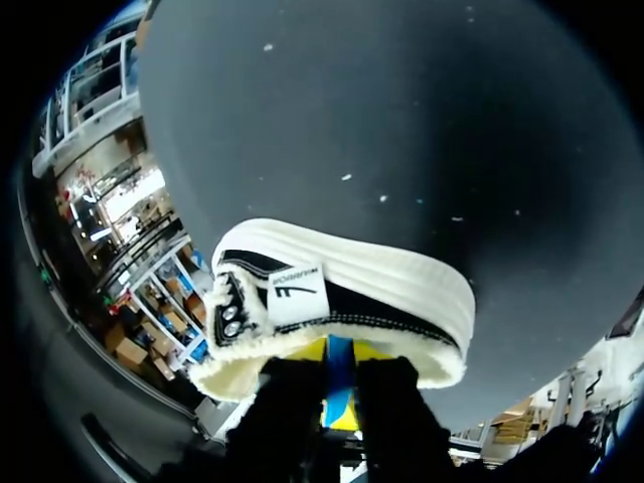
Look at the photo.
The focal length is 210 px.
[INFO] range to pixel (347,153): 4.0 in
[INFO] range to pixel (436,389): 8.4 in
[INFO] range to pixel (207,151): 6.6 in
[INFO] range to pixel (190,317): 94.1 in
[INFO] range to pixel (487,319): 4.4 in
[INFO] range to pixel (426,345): 3.3 in
